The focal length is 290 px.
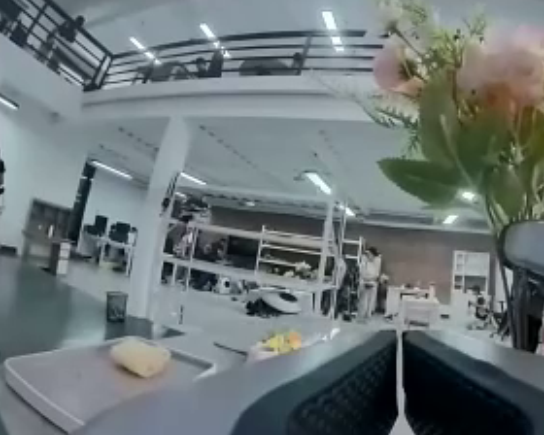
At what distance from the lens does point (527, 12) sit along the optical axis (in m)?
2.226

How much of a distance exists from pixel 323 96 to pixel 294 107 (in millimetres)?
317

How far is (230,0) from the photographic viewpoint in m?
4.948

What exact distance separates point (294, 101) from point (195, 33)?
4.788 m

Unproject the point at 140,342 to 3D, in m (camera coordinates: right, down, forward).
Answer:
(-0.255, 0.230, 0.564)

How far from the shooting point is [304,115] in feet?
9.275

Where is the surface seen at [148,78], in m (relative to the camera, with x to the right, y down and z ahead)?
(-1.978, -2.004, 4.406)

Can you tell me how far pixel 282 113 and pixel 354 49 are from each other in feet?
3.864

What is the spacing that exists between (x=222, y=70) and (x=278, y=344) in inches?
151.86

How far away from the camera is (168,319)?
152.74 inches

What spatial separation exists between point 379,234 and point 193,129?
143.32 inches

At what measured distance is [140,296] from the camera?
3336 mm

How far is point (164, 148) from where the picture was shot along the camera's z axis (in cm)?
356.9

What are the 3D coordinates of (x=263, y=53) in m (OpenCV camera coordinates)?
(-0.228, -2.079, 3.597)

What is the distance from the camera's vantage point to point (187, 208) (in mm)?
3344

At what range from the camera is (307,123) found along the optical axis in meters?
2.985

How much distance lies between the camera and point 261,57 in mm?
3514
